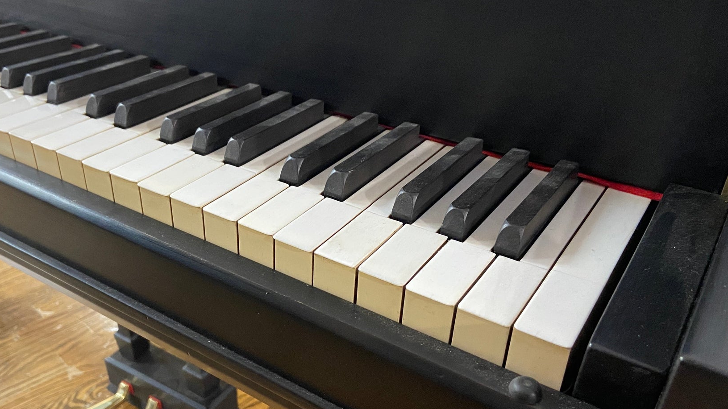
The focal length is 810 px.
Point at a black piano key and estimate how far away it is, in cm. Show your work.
Pixel: (97, 79)
Edges: (46, 95), (151, 61)
Size in pixels = √((151 − 46)² + (95 − 61)²) = 110 px
Actual size ≈ 8.2 cm
Distance from the camera = focal length × actual size / size in pixels = 810 × 8.2 / 110 = 60.4 cm
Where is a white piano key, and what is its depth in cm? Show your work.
Pixel: (572, 289)
Edges: (523, 374), (629, 193)
Size in pixels = √((629 − 523)² + (374 − 193)²) = 210 px
Actual size ≈ 10.3 cm
Distance from the camera = focal length × actual size / size in pixels = 810 × 10.3 / 210 = 39.7 cm
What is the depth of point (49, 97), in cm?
57.9
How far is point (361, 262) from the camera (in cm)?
41.8
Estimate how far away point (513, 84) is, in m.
0.485
